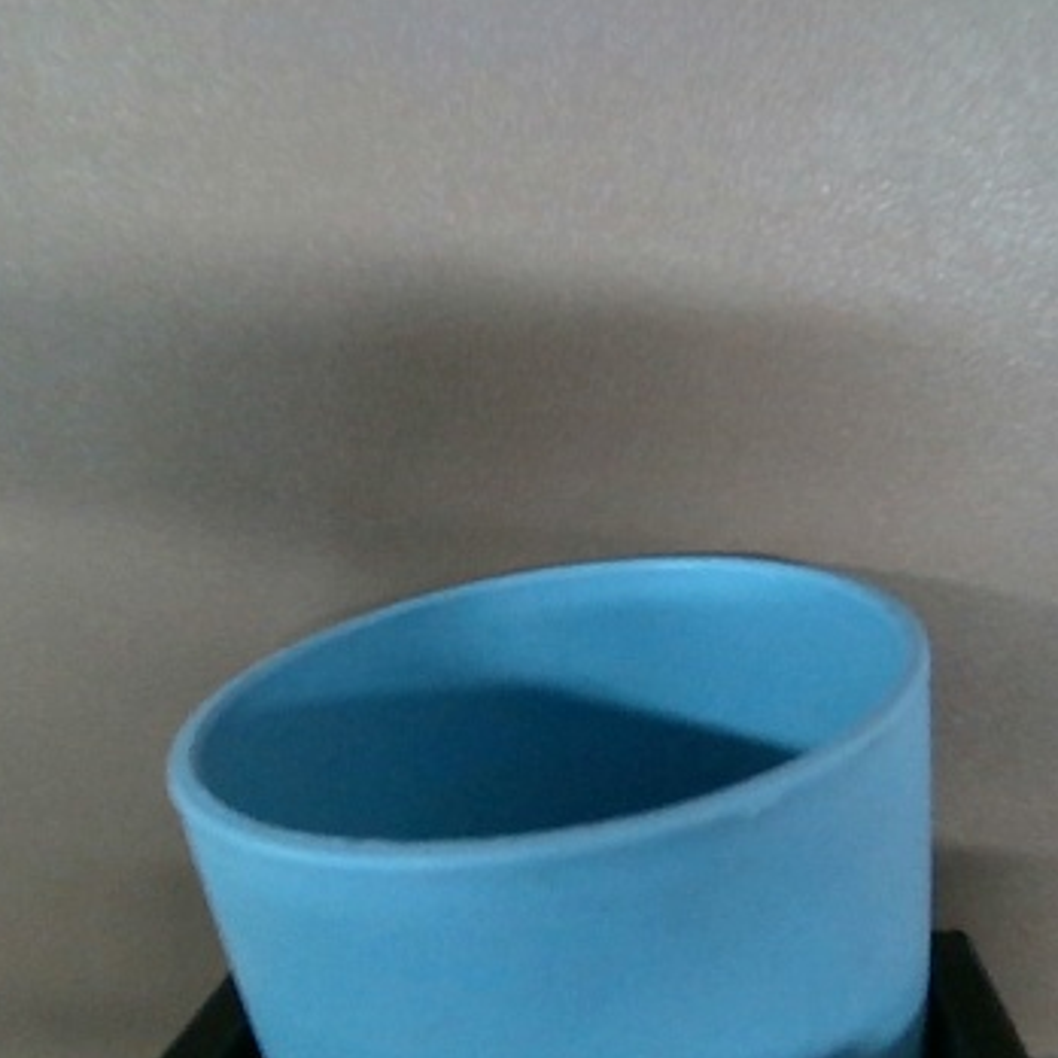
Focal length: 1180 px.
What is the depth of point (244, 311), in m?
0.146
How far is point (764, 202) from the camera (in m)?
0.140
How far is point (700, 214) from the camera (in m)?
0.140
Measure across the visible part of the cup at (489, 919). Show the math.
Real size ≈ 7.0 cm
Opposite edges: (217, 919), (928, 919)
Size in pixels = 928 − 217 = 711 px
